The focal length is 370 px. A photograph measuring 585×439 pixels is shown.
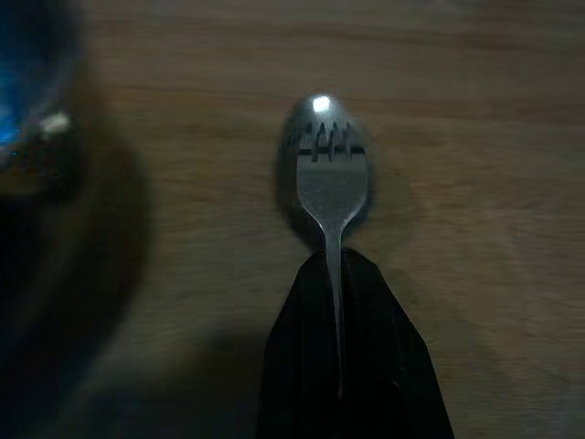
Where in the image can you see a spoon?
(290, 187)

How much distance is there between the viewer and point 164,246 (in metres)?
0.111

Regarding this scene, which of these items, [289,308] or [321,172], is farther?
[321,172]

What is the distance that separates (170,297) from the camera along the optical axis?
4.08 inches

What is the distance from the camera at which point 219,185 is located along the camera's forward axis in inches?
5.01

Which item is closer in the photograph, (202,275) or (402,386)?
(402,386)

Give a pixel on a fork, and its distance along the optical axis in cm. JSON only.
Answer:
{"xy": [331, 184], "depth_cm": 11.7}

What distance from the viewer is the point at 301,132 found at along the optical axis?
0.472 ft

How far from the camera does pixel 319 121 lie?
131 mm

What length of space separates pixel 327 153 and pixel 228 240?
4.4cm

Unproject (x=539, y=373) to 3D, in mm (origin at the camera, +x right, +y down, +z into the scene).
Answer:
(67, 43, 99)

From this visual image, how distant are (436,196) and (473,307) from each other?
41mm

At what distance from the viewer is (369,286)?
82 mm

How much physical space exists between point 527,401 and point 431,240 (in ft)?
0.163

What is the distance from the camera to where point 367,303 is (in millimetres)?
77

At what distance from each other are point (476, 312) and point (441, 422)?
5.6cm

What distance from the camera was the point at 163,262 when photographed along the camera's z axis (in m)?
0.108

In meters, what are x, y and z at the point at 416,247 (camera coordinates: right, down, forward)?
(0.040, 0.010, 0.119)

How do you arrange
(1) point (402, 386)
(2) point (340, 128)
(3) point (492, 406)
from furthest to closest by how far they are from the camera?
1. (2) point (340, 128)
2. (3) point (492, 406)
3. (1) point (402, 386)
